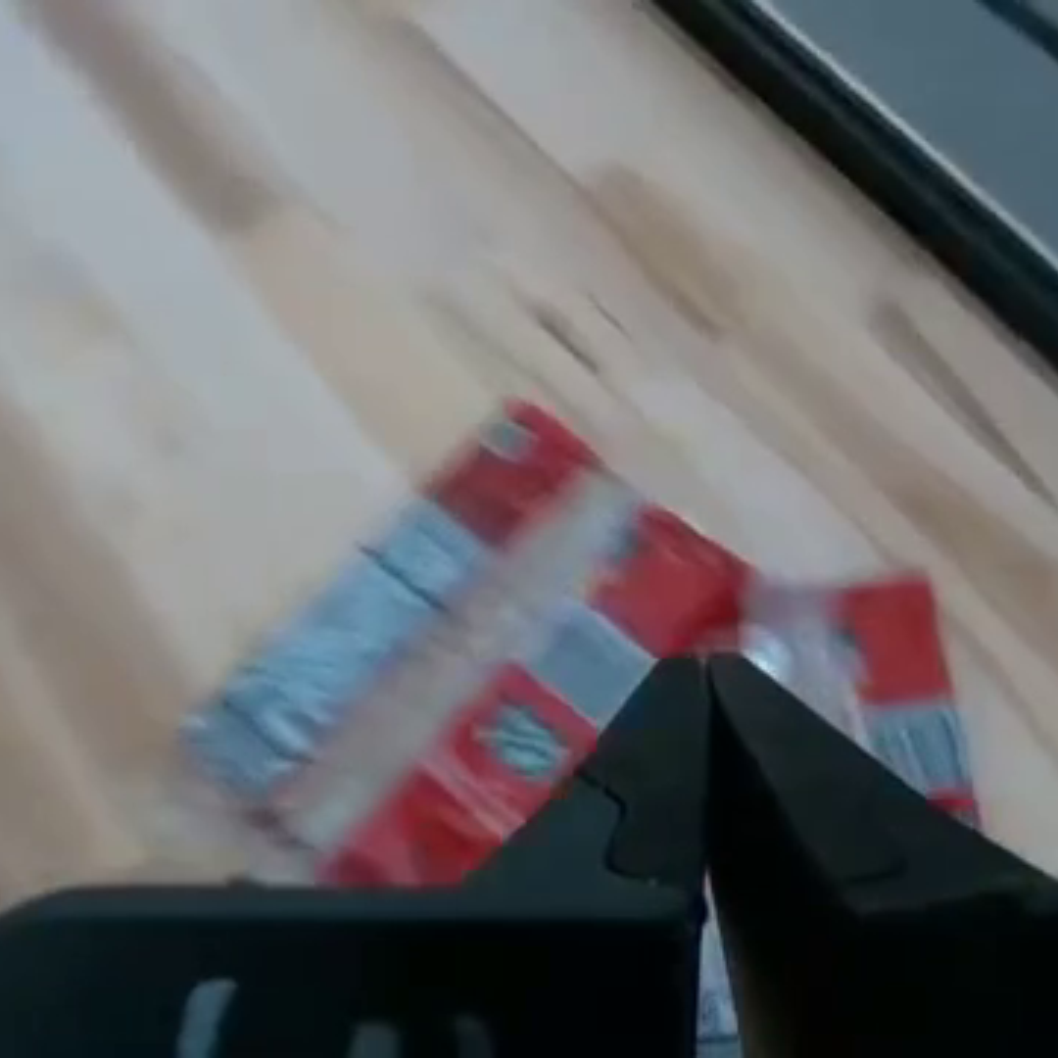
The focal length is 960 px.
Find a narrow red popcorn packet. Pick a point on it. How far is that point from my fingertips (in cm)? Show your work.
Where the fingertips would meet: at (702, 697), depth ≈ 10.9 cm
Narrow red popcorn packet: at (260, 733), depth ≈ 29.9 cm
Forward = object depth − fingertip depth = 29.9 − 10.9 = 19.0 cm
Right of the fingertips ≈ -12.0 cm
Down from the fingertips ≈ 4.4 cm
Total distance = √(forward² + right² + down²) = √(19.0² + (-12.0)² + 4.4²) = 22.9 cm
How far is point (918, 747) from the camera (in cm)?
30.3
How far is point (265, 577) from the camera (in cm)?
32.0
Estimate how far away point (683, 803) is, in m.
0.071
